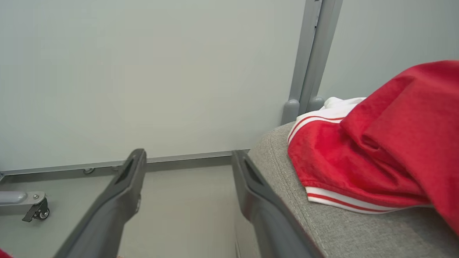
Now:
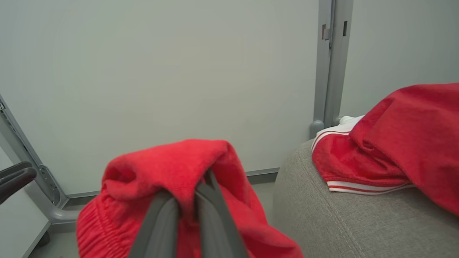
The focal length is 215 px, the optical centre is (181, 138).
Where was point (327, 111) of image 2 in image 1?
[305, 88]
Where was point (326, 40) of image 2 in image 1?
[315, 1]
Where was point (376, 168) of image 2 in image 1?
[379, 178]
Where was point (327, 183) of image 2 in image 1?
[305, 189]
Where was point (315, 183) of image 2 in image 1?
[289, 186]
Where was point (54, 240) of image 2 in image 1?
out of view
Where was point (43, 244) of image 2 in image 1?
out of view
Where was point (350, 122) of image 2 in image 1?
[339, 105]
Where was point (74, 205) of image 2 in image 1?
[11, 183]
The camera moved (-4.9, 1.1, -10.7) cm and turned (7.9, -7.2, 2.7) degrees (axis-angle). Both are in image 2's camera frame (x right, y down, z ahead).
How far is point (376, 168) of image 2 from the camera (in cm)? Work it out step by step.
Match in image 1: (379, 178)
Lens distortion: too large to triangulate
Estimated depth ~ 25.2 cm
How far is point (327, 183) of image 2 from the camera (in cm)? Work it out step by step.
Match in image 1: (305, 189)
Lens distortion: small
Corrected for the turn = (305, 189) rotated by (-7.9, 7.2, -2.7) degrees = (354, 220)
Disparity in y = 220 - 183 = 37 px
Pixels from centre = 220 - 138 = 82 px
Depth = (focal length * move down - pixels from centre * move ahead) / disparity = (215 * 1.1 - 82 * (-10.7)) / 37 = (236.5 - (-877.4)) / 37 = 1113.9 / 37 = 30.1 cm
